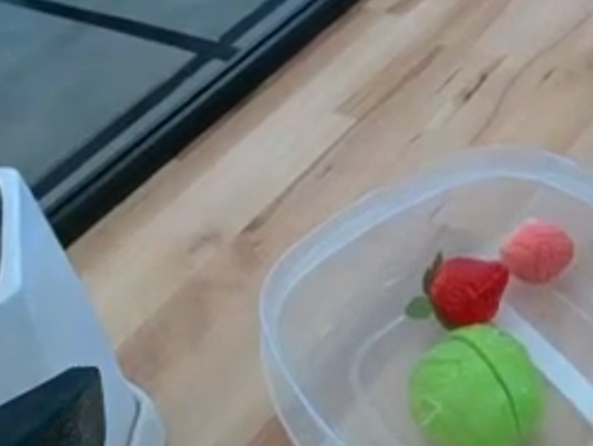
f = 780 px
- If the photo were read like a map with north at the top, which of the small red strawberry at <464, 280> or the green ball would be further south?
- The green ball
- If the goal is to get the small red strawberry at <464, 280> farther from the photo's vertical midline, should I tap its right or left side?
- Left
